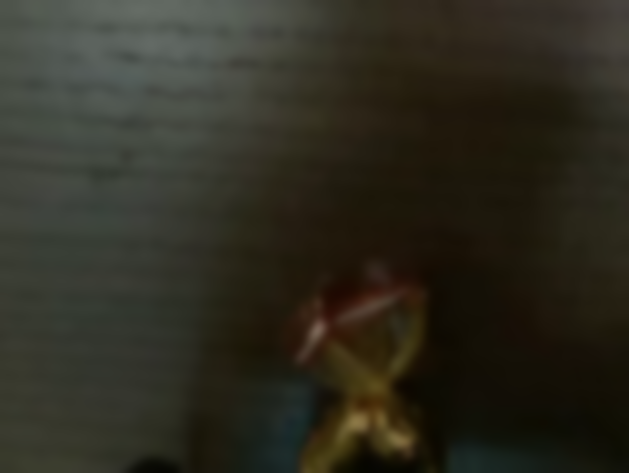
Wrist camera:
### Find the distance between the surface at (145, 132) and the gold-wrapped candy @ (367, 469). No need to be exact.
About 5 centimetres.

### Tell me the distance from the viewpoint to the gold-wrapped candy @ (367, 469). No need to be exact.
About 8 centimetres.

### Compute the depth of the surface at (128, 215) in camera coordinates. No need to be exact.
About 10 centimetres.

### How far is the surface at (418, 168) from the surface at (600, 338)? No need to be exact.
About 3 centimetres.

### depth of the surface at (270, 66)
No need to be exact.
About 9 centimetres.

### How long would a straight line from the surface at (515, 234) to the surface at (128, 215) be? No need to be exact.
About 5 centimetres.

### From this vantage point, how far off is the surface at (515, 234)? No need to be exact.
About 9 centimetres.

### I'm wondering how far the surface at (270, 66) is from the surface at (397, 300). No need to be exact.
About 3 centimetres.

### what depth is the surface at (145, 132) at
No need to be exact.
About 9 centimetres.

